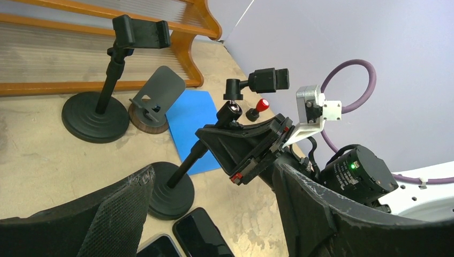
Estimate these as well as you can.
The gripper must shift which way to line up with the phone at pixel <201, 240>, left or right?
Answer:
Pretty sure it's left.
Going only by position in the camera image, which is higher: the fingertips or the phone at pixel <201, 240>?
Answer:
In the camera image, the fingertips appear higher than the phone at pixel <201, 240>.
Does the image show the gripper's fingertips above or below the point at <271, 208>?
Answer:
In the image, the gripper's fingertips are above the point at <271, 208>.
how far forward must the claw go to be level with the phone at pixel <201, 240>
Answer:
48mm forward.
